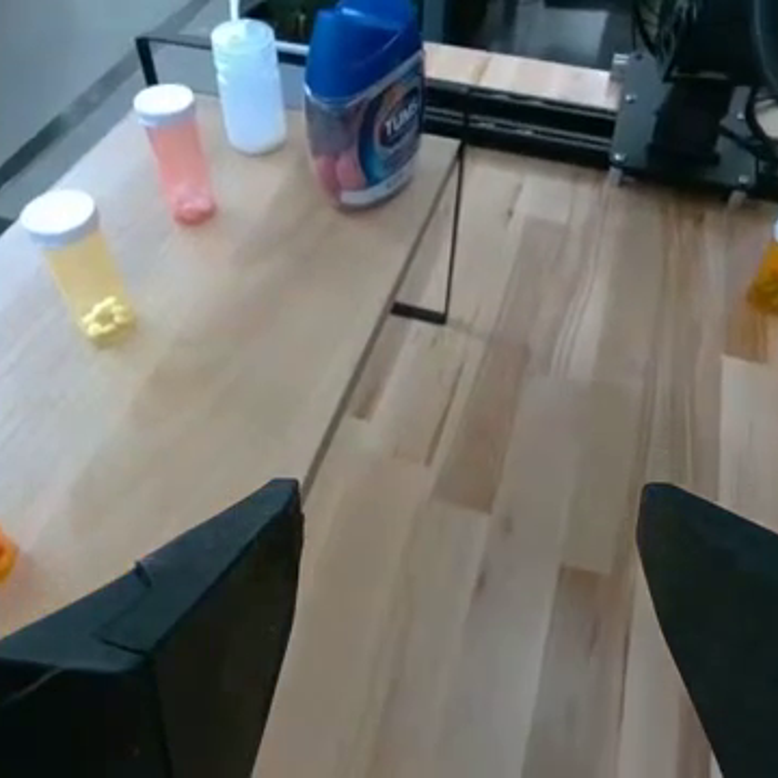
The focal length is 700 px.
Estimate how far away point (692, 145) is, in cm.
60.9
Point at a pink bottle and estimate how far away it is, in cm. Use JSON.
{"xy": [165, 104], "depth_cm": 31.5}
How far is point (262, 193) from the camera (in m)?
0.371
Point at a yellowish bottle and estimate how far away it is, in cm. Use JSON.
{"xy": [59, 219], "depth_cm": 26.3}
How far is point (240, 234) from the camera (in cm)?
34.9
